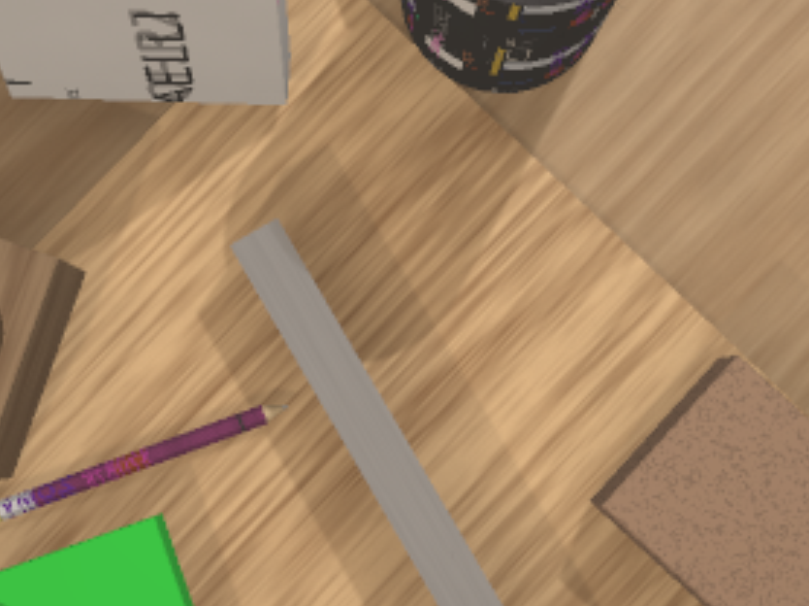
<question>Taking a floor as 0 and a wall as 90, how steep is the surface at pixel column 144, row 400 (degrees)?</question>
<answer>Roughly 0°</answer>
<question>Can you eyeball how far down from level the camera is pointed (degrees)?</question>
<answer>Roughly 85°</answer>
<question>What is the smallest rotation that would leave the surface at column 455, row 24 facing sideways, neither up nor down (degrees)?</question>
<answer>Roughly 0°</answer>
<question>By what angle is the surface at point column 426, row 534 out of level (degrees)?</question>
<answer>Roughly 0°</answer>
